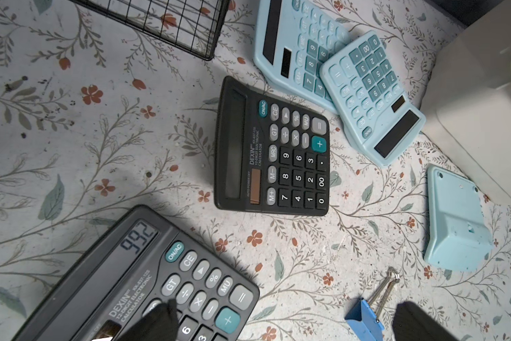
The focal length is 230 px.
Shift the hand to face the blue binder clip: how much over and up or down? In cm, please.

Right by 9.3cm, down by 16.6cm

What is the forward (approach-axis) distance from the jaw tips to the blue calculator at column 383, row 121? In cm, please.

24.9cm

How far away does the blue binder clip sit from the point where this was shot? In cm, please.

27.0cm

With 7.8cm more along my pointing direction, would I still be short of the black calculator at column 272, row 167? Return a boolean.

True

What left-right shift would put the TCP in line with the black calculator at column 272, row 167? In cm, please.

Left by 1.0cm

Is the blue calculator at column 383, row 121 leftwards compared to the claw? Return a boolean.

False

Work out whether, in its camera frame, the gripper shifts up or down to point straight at the blue calculator at column 383, row 121.

Up

